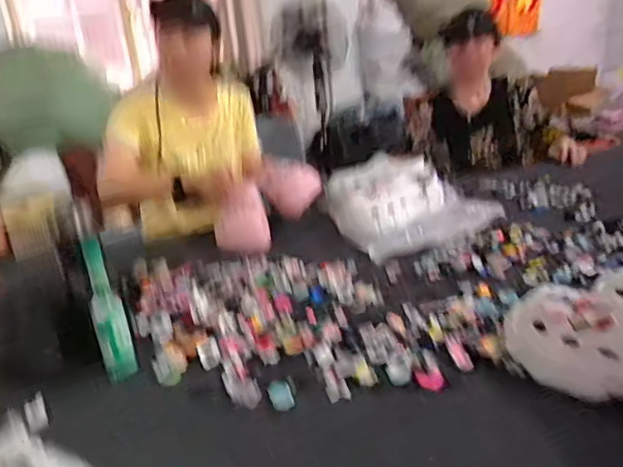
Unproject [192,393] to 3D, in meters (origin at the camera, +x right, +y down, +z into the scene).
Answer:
(-0.151, 0.203, 0.646)

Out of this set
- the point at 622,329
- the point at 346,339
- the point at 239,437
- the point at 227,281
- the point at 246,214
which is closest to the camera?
the point at 622,329

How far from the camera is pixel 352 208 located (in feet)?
3.548

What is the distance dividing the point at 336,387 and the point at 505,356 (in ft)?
0.686

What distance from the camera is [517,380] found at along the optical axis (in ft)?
2.007

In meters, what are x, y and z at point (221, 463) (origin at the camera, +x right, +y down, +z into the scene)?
(-0.100, 0.255, 0.566)

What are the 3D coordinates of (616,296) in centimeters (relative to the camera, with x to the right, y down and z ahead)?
(38.9, 8.1, 65.6)

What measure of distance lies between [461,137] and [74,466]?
1.607 m

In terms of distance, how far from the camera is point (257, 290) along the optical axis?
836 mm

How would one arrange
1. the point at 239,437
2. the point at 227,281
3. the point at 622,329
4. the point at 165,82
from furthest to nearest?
the point at 165,82
the point at 227,281
the point at 239,437
the point at 622,329

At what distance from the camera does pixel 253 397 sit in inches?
24.21

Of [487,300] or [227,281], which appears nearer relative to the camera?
[487,300]

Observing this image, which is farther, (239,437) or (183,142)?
(183,142)

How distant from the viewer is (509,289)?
77.9cm

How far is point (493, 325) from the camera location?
0.685m

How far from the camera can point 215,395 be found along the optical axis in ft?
2.083

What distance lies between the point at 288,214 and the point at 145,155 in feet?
1.396

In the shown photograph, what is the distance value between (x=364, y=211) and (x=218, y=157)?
0.485 meters

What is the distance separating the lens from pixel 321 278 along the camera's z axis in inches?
34.21

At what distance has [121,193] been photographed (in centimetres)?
130.7

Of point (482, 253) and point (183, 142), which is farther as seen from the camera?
point (183, 142)

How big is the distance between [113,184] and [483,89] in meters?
1.193

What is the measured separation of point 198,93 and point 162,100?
92 mm
